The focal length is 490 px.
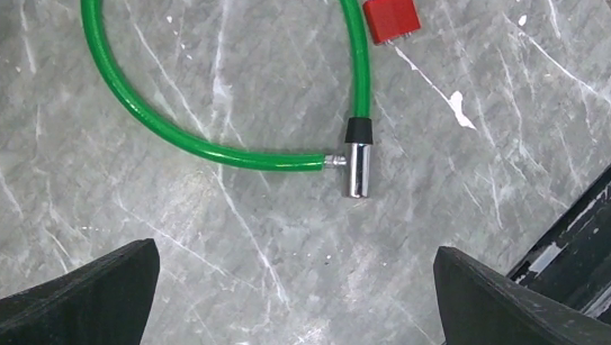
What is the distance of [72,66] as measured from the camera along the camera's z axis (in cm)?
35.2

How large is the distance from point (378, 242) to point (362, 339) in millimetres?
80

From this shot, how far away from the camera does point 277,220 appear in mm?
369

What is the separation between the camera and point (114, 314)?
0.118 meters

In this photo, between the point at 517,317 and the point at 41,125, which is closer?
the point at 517,317

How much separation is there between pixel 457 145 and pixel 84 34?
0.937ft

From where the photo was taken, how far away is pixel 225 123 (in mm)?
362

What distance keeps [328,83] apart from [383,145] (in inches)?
2.46

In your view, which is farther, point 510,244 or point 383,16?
point 510,244

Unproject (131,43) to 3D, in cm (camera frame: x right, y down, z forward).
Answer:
(-12.4, -9.2, 35.4)

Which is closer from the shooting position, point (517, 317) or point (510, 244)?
point (517, 317)

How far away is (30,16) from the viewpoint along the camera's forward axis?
1.140 ft

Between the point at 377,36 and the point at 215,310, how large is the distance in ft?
0.777

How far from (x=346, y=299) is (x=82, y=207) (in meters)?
0.210

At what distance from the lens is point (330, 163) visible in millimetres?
366

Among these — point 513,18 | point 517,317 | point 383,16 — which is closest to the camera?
point 517,317

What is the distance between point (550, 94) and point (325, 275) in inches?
8.90

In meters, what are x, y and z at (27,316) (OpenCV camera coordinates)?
(-0.049, 0.026, 0.086)

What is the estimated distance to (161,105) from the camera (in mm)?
358

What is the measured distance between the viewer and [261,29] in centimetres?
36.0

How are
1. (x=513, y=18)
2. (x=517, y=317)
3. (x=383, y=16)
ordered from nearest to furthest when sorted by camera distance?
(x=517, y=317) < (x=383, y=16) < (x=513, y=18)

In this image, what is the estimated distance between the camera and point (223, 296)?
14.54 inches

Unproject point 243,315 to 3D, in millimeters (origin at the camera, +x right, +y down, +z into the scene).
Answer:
(-48, 111, 371)
